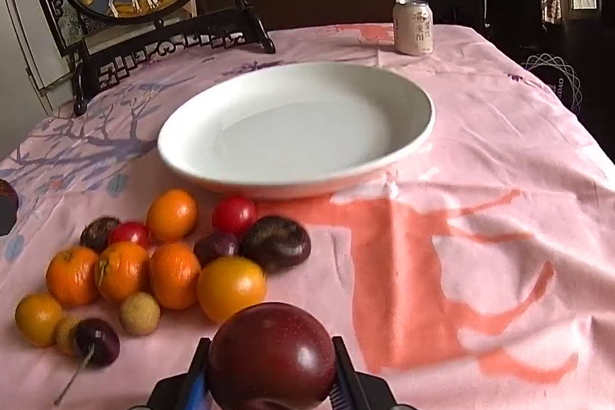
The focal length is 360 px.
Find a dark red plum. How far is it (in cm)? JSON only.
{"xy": [272, 362], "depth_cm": 9.2}
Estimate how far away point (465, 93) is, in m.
0.348
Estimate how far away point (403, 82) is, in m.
0.318
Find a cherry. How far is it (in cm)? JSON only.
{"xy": [97, 341], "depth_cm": 18.0}
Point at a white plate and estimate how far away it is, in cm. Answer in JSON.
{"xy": [296, 130], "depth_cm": 33.0}
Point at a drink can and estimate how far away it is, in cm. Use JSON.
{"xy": [414, 27], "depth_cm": 43.8}
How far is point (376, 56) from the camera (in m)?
0.468
